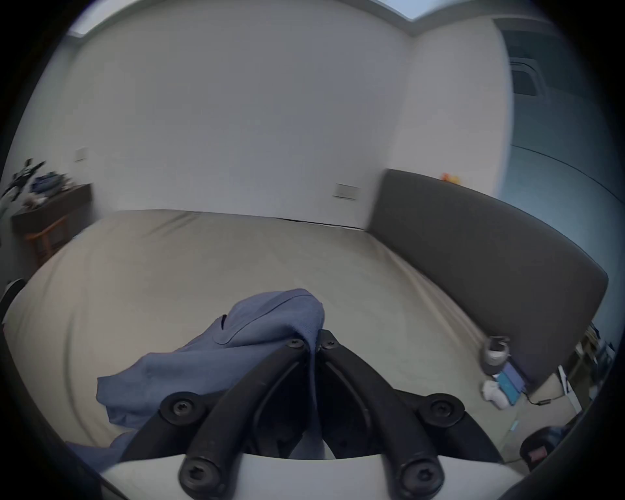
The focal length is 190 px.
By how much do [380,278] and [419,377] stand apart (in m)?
0.45

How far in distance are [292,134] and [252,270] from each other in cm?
83.6

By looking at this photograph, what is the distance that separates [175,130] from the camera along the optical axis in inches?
28.60

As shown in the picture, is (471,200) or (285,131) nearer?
(471,200)

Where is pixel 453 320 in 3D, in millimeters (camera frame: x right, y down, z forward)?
(538, 264, 541)

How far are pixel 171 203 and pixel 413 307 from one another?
138.6 cm

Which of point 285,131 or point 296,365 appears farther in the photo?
point 285,131

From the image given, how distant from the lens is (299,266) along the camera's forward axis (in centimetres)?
71.3

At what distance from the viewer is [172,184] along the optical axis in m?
0.87

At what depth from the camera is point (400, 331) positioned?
18.86 inches

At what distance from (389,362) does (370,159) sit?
123.0 centimetres

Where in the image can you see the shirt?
(270, 324)

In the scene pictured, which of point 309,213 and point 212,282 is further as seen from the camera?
point 309,213

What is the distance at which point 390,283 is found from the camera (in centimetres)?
72.3

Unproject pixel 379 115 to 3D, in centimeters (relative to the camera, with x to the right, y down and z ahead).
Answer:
(46.8, -95.1, 101.6)

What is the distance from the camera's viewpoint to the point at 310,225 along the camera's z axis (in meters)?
1.18

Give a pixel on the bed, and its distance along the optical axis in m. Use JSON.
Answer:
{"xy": [202, 257], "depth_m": 0.614}

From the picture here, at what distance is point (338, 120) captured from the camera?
38.69 inches

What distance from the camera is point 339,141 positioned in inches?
41.46
